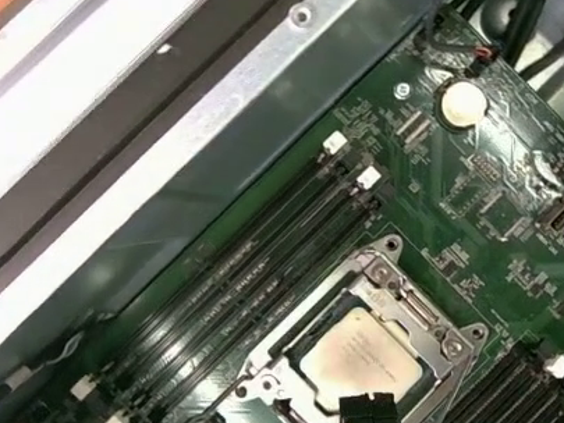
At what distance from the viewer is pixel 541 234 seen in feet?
0.789

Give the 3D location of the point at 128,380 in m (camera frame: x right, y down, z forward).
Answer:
(-0.067, 0.074, 0.251)

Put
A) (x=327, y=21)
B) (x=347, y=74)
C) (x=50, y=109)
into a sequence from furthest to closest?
1. (x=50, y=109)
2. (x=347, y=74)
3. (x=327, y=21)

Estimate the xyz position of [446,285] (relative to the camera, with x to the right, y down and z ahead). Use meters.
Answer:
(0.074, 0.034, 0.244)

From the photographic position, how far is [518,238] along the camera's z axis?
9.50 inches

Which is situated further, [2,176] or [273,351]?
[2,176]

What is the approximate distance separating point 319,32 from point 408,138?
0.509 ft

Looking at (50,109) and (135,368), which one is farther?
(50,109)

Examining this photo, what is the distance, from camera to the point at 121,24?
0.279 meters

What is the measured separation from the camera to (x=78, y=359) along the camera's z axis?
0.836 feet

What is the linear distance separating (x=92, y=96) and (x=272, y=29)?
0.203 m

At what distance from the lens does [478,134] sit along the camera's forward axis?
0.243m

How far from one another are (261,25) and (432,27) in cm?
14.6

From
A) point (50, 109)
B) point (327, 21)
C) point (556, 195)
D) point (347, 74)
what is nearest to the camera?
point (327, 21)

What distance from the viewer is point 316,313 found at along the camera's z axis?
0.801ft

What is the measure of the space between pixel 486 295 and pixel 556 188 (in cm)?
5.8

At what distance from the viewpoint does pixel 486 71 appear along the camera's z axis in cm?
24.2

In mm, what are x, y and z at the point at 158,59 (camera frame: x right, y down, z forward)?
(-22, -27, 100)

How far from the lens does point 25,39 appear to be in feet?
0.923

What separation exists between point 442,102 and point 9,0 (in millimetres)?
210

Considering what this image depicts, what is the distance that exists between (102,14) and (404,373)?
224 millimetres

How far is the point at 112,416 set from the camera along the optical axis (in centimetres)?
24.2

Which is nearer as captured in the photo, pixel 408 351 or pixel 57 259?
pixel 57 259
